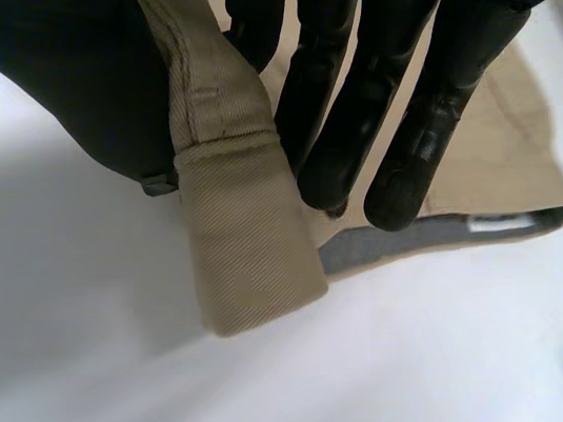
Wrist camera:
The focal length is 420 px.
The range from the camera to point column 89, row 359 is 142 mm.
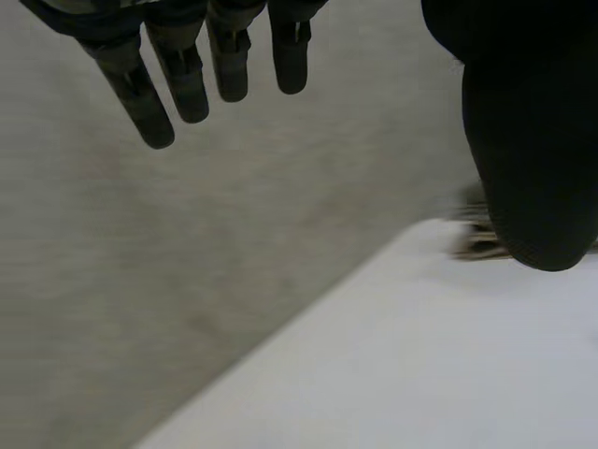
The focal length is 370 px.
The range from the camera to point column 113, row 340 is 562 mm.
